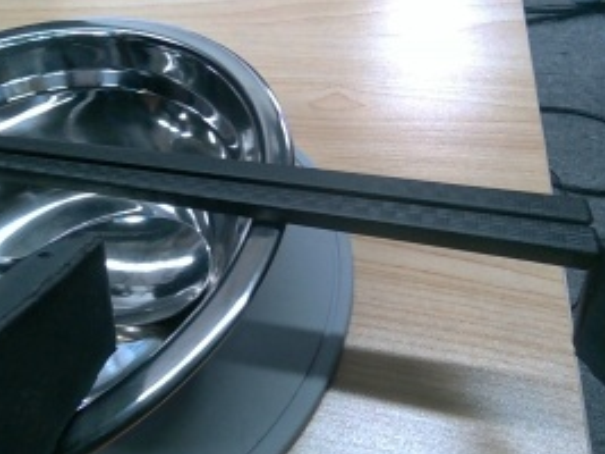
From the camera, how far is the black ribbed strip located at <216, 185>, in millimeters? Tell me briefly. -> Approximately 100 millimetres.
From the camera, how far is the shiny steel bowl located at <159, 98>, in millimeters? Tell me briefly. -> Approximately 153 millimetres.
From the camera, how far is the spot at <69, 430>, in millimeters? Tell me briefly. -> Approximately 68 millimetres.
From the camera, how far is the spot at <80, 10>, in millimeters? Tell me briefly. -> Approximately 257 millimetres.
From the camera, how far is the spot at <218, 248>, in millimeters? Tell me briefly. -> Approximately 135 millimetres.
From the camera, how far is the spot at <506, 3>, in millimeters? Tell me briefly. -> Approximately 235 millimetres.
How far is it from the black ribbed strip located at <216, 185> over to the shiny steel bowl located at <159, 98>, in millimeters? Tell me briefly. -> approx 67 millimetres
